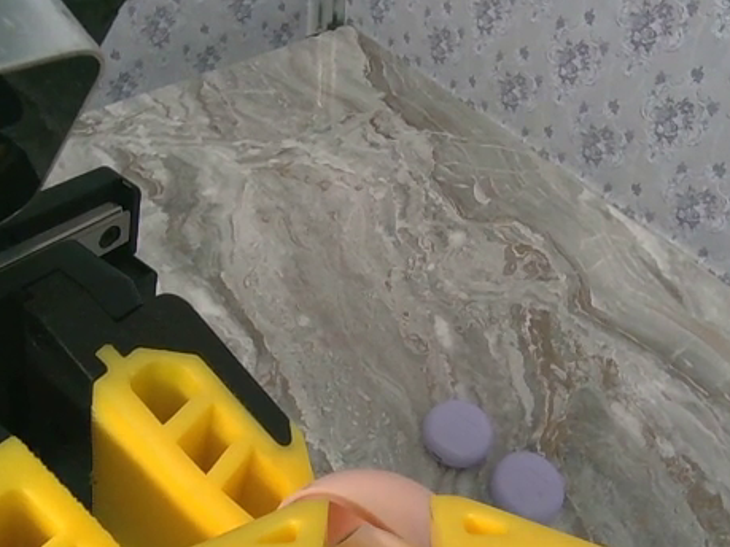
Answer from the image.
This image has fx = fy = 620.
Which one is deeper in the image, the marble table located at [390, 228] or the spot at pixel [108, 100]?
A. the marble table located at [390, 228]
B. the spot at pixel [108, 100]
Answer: B
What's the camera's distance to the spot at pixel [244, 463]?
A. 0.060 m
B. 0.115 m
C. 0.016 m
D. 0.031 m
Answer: B
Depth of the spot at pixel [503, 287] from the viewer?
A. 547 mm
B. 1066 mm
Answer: A
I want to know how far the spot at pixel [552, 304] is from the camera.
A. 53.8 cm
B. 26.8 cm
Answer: A
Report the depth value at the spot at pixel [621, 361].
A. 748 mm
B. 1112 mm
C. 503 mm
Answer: C
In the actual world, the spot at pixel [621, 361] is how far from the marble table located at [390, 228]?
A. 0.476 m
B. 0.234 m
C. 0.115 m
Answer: B
